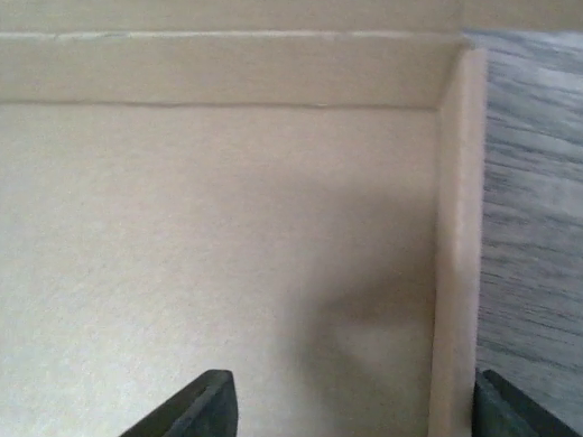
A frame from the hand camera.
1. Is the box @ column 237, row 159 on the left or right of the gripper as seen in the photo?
left
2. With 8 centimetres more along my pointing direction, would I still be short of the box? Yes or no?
No.
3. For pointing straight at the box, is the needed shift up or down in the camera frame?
up
